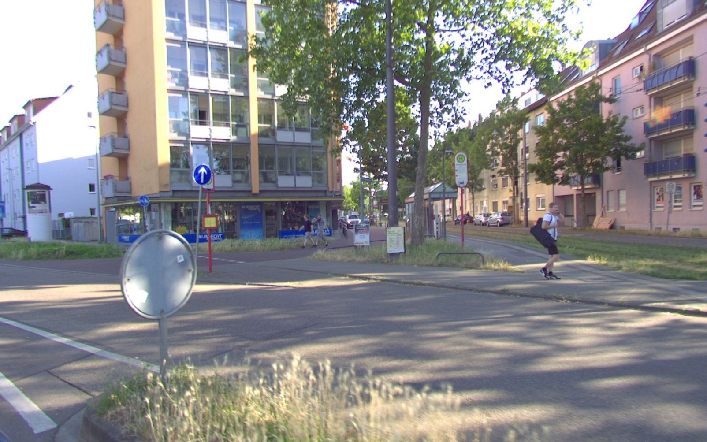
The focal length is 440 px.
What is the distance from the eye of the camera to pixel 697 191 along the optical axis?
26.2 metres

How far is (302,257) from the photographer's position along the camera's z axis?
18.0 metres

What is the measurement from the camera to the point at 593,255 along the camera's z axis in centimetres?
1501

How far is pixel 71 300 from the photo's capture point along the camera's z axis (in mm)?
8626

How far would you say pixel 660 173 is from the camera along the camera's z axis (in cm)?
2827

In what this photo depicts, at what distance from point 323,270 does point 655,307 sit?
814 centimetres

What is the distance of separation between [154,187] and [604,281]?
23782 millimetres

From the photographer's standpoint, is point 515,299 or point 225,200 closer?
point 515,299

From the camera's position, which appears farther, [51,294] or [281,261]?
[281,261]

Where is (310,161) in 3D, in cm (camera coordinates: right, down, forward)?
(-282, -369, 2826)

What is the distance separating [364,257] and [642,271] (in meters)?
8.46

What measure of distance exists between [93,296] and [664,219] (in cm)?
3205

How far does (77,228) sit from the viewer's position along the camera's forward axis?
37.2 m

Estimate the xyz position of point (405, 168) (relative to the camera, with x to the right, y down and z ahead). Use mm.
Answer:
(4450, -4426, 38142)

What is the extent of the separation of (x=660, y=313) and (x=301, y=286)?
22.3 feet

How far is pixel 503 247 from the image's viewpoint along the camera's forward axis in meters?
16.8

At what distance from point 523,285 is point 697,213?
2375 cm

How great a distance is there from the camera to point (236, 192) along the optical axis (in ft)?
86.3

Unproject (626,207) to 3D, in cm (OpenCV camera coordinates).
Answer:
(1979, -96, 3223)

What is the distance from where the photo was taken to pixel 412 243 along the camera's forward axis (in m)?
17.6

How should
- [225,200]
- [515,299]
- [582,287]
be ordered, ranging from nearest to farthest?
[515,299], [582,287], [225,200]

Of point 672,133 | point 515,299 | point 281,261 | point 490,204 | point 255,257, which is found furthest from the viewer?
point 490,204
